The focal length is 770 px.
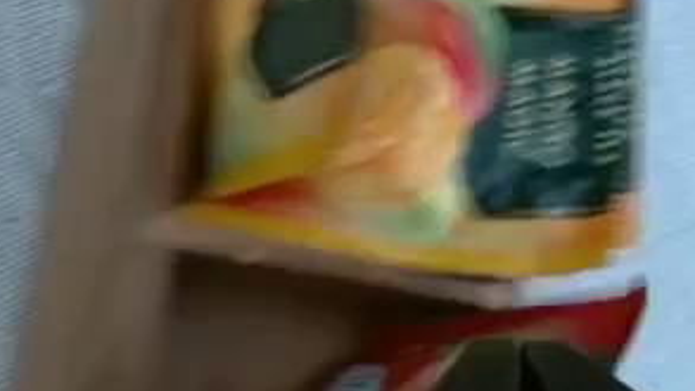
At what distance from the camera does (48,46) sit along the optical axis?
15.0 centimetres

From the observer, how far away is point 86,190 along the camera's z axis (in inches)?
5.84

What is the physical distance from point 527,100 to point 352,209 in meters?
0.038

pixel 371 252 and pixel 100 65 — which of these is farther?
pixel 100 65

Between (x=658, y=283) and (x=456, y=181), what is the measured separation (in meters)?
0.147

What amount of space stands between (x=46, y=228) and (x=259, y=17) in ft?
0.177

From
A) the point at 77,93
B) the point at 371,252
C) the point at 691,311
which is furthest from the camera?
the point at 691,311

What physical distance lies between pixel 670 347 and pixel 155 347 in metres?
0.178

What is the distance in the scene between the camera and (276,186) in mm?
134

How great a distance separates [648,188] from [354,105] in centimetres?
15.6

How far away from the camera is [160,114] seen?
152 millimetres

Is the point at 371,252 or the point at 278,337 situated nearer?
the point at 371,252

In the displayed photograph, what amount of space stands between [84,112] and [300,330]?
0.059 m

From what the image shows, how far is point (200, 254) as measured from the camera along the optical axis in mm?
154

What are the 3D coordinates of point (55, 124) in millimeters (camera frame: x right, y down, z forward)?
(-53, -13, 149)

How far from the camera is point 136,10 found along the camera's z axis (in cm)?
16.0

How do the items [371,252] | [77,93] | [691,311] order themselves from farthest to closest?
[691,311] → [77,93] → [371,252]

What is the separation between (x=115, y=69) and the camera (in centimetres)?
15.6

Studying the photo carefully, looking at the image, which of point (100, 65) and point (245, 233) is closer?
point (245, 233)

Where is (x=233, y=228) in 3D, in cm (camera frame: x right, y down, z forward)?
(-1.9, 0.6, 13.2)

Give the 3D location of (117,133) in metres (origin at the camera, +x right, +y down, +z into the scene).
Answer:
(-0.043, -0.011, 0.152)

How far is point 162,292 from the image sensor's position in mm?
148

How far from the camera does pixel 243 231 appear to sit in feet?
0.432
